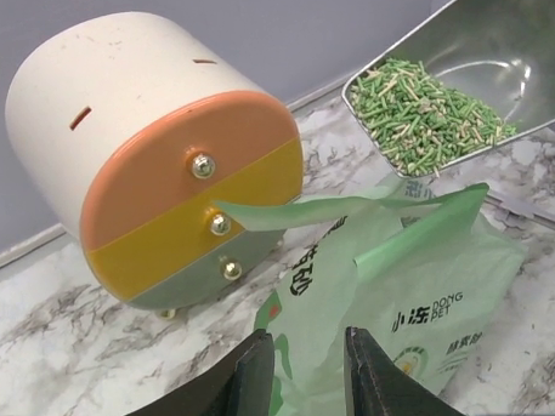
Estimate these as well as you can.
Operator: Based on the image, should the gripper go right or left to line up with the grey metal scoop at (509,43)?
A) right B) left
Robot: A
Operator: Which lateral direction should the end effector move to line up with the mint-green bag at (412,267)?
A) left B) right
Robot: B
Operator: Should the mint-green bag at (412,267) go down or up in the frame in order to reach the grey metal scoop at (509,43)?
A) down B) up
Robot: B
